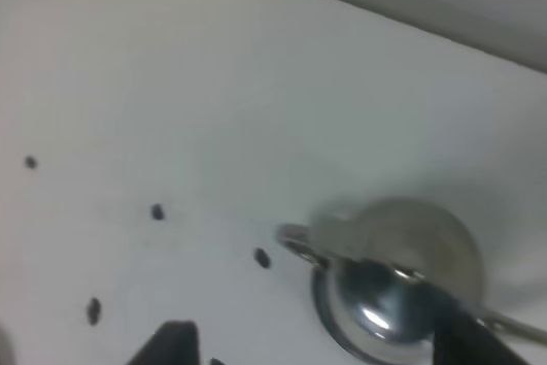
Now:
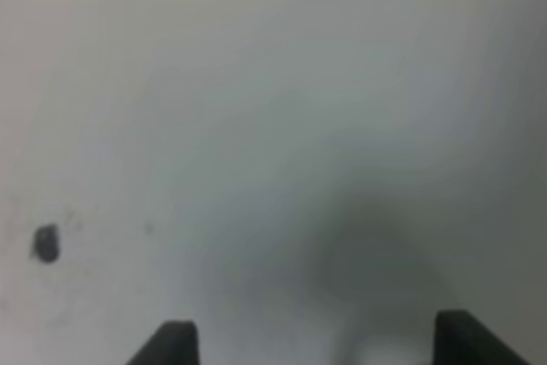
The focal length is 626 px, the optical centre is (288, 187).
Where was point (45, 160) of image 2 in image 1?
[147, 176]
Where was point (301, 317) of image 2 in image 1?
[286, 211]
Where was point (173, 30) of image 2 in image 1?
[188, 103]
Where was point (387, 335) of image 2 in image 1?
[332, 208]
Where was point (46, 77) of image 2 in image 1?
[138, 141]
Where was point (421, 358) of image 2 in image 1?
[354, 214]
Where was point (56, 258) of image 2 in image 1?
[163, 217]
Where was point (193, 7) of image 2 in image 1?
[194, 90]
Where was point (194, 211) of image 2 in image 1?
[220, 179]
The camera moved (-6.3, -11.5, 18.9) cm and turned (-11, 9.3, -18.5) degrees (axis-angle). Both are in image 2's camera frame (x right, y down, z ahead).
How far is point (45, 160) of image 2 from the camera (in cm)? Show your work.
In image 1: (147, 176)
Lens distortion: small
With the camera's turn undone = (147, 176) rotated by (11, -9.3, 18.5) degrees = (63, -14)
Disparity in y = -14 − 160 = -174 px
Pixels from centre = -14 − 187 = -201 px
Depth = (focal length × move down − pixels from centre × move ahead) ÷ disparity = (626 × (-11.5) − (-201) × 18.9) ÷ (-174) = (-7199 − (-3798.9)) ÷ (-174) = -3400.1 ÷ (-174) = 19.5 cm
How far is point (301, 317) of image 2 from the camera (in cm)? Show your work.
In image 1: (286, 211)
Lens distortion: small
With the camera's turn undone = (286, 211) rotated by (11, -9.3, 18.5) degrees = (196, 73)
Disparity in y = 73 − 317 = -244 px
Pixels from centre = 73 − 187 = -114 px
Depth = (focal length × move down − pixels from centre × move ahead) ÷ disparity = (626 × (-11.5) − (-114) × 18.9) ÷ (-244) = (-7199 − (-2154.6)) ÷ (-244) = -5044.4 ÷ (-244) = 20.7 cm
